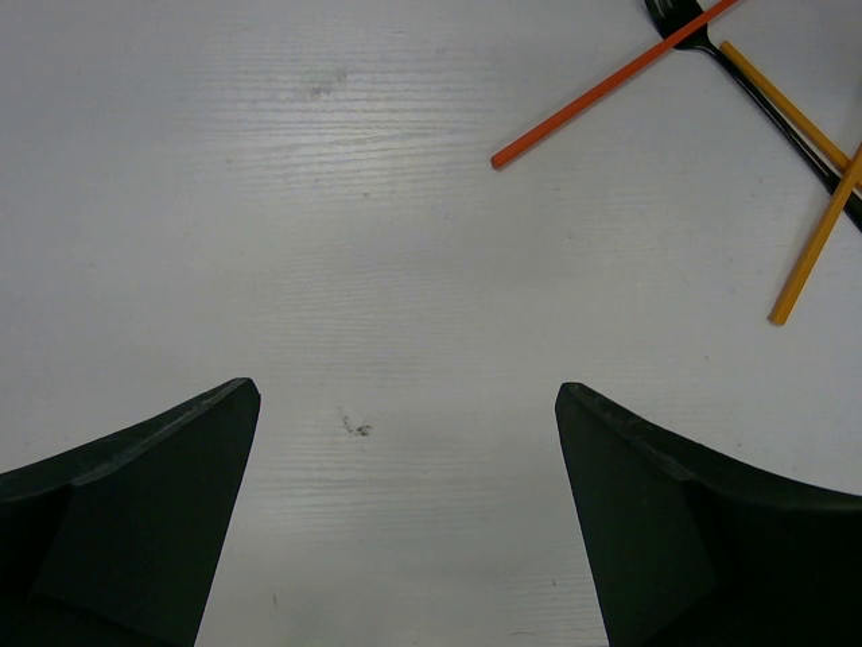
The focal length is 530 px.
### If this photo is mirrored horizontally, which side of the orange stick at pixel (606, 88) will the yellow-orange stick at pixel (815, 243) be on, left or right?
left

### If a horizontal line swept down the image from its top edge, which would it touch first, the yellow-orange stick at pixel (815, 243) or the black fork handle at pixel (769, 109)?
the black fork handle

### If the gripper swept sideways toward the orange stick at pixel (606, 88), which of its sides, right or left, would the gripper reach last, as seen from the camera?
right

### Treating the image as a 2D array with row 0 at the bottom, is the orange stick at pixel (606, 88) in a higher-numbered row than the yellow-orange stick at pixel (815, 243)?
yes

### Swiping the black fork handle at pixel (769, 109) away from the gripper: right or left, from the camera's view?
right

